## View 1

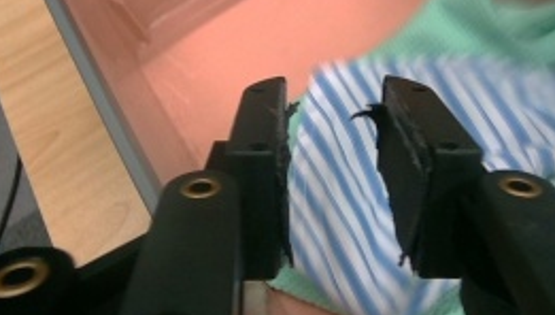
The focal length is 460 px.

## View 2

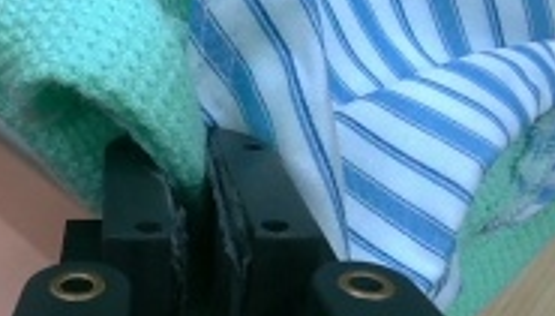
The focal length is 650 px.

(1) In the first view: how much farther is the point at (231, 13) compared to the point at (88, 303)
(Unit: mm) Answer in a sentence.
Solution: The point at (231, 13) sits 200mm further back.
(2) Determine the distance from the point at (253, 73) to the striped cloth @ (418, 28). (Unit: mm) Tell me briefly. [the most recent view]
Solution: About 41mm, straight-line.
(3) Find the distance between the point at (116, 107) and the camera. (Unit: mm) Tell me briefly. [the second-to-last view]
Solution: Approximately 157mm.
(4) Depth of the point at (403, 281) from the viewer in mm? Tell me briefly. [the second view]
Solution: Somewhere near 80mm.
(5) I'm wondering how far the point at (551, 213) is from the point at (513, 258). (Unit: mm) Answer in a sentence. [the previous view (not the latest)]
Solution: That's roughly 11mm.
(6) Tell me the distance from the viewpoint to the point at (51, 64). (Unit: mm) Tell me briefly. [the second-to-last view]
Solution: Looks like 284mm.
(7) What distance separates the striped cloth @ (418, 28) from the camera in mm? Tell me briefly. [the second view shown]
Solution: About 135mm.
